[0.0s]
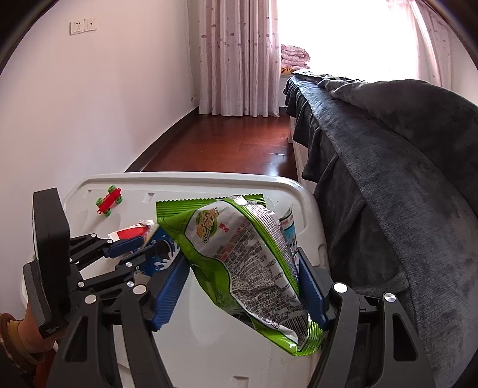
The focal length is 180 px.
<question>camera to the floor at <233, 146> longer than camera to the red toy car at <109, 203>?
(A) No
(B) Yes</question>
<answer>B</answer>
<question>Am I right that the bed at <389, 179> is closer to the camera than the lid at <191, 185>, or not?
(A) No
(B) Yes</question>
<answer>B</answer>
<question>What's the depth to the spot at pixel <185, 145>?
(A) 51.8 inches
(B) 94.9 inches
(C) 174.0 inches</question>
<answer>A</answer>
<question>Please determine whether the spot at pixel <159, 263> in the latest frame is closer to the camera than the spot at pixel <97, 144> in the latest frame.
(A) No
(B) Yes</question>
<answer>B</answer>
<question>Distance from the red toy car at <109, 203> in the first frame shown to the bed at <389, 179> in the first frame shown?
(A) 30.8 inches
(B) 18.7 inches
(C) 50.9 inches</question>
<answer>B</answer>
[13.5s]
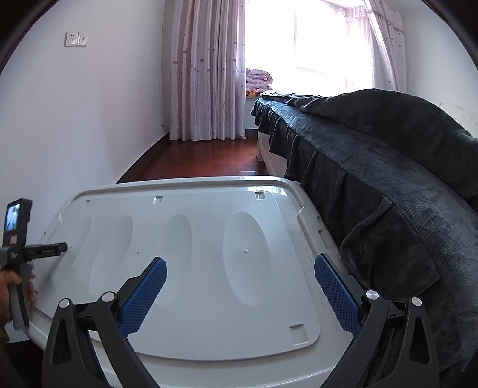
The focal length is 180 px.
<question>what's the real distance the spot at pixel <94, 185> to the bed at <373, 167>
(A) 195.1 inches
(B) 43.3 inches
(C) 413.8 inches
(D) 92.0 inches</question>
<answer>B</answer>
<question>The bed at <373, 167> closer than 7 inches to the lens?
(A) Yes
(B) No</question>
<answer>B</answer>
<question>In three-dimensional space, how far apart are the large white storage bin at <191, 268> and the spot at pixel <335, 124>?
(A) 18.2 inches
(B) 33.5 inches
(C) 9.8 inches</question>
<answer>A</answer>
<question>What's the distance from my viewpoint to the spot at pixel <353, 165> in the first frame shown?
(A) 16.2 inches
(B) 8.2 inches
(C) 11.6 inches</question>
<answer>B</answer>
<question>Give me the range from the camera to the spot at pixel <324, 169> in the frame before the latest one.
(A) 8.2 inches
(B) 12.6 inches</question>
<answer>B</answer>
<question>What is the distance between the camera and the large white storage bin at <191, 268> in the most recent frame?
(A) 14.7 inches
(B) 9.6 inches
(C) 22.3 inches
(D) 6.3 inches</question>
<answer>B</answer>
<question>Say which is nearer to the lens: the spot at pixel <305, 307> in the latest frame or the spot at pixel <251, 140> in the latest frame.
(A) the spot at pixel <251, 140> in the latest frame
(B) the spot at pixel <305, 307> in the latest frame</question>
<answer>B</answer>
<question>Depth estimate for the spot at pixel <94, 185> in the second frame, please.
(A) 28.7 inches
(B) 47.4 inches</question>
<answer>A</answer>
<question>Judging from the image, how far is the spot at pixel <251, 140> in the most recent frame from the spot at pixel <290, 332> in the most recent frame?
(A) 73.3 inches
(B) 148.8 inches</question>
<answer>A</answer>
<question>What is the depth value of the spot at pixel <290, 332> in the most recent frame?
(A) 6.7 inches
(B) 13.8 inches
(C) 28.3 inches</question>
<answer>A</answer>
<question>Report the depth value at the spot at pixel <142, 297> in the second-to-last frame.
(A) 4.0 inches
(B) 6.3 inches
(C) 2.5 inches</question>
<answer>C</answer>
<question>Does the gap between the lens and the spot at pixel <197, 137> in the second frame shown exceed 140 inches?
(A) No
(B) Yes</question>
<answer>A</answer>
